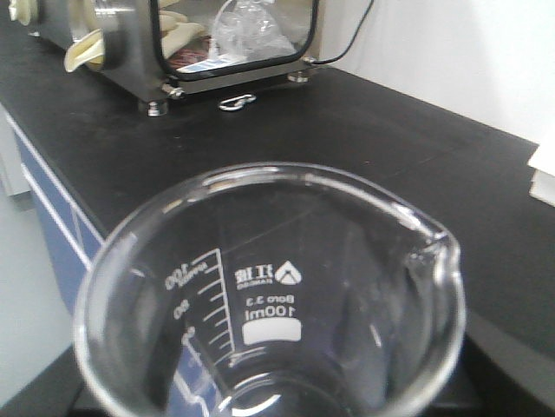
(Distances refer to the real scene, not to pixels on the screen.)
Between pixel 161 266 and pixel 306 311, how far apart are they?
0.048 m

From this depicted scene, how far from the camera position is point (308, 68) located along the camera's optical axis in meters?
1.007

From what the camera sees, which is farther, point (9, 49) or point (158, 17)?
point (9, 49)

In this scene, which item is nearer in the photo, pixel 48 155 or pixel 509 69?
pixel 48 155

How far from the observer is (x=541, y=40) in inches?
30.39

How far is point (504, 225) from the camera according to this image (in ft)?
1.909

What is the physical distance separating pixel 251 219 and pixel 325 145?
64.6 centimetres

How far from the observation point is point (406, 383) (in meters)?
0.088

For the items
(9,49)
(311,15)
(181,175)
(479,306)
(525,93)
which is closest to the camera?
(479,306)

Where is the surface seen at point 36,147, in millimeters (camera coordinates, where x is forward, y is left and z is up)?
(698, 389, 76)

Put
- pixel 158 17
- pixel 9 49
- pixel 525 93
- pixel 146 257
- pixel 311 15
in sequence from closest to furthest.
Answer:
pixel 146 257 < pixel 158 17 < pixel 525 93 < pixel 311 15 < pixel 9 49

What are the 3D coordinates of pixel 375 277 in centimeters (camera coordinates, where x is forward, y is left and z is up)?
(11.3, -2.6, -2.2)

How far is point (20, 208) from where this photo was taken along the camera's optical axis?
160.5 cm

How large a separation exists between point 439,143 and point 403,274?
0.737 metres

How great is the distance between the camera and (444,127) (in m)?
0.849

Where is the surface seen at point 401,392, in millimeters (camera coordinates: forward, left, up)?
(85, -24, -39)

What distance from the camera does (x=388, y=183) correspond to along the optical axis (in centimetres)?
64.9

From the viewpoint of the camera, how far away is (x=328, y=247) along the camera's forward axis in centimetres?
12.0

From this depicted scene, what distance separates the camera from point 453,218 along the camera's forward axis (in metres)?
0.588

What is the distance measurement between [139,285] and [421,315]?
0.064 metres

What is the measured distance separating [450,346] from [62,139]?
752 millimetres

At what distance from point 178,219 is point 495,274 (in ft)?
1.597

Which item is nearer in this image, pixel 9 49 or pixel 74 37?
pixel 74 37
